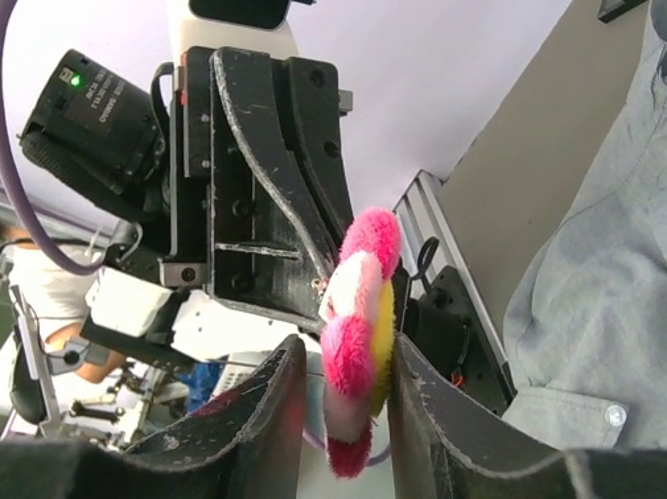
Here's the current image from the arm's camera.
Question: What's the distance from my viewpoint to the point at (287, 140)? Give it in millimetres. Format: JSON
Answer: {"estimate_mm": 207}

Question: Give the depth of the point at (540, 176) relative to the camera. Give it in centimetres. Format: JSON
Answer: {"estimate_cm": 46.8}

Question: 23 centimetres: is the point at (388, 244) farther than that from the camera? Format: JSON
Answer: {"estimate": false}

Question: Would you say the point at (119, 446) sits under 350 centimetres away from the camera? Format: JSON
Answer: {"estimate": true}

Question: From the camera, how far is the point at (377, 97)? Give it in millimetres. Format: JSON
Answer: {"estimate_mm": 654}

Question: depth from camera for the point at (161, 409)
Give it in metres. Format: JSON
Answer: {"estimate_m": 3.125}

